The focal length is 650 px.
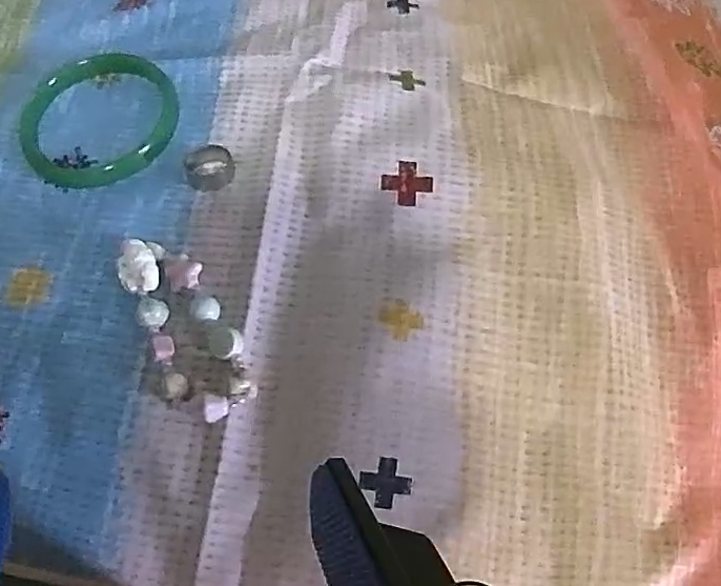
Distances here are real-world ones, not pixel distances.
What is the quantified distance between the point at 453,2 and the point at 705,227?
0.545 ft

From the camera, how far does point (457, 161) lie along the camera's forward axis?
26.0cm

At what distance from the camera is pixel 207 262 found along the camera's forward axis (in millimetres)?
232

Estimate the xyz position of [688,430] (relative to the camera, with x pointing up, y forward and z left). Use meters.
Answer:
(-0.048, 0.222, -0.129)

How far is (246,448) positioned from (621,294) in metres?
0.154

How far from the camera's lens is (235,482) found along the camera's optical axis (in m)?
0.194

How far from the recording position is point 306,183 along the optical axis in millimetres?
252

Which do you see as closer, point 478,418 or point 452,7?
point 478,418

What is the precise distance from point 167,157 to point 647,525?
234 millimetres

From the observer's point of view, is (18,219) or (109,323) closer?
(109,323)

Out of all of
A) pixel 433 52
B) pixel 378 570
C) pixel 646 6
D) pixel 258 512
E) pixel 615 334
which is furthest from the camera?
pixel 646 6

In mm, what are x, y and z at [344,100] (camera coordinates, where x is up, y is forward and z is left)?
(82, 272, 4)

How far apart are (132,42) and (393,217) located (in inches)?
6.30

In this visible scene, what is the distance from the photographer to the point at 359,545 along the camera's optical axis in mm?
98

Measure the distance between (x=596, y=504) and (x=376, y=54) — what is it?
210mm

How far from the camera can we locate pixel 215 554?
184 millimetres

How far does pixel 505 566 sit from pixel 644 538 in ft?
0.184

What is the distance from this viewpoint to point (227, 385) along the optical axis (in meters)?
0.209

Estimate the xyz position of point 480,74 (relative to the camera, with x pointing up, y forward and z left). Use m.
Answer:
(0.100, 0.288, -0.060)

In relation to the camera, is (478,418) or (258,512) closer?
(258,512)

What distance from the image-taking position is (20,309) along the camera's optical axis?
0.219 meters

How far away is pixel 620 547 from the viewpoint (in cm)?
19.8

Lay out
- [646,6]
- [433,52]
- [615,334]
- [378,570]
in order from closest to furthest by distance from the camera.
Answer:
[378,570], [615,334], [433,52], [646,6]
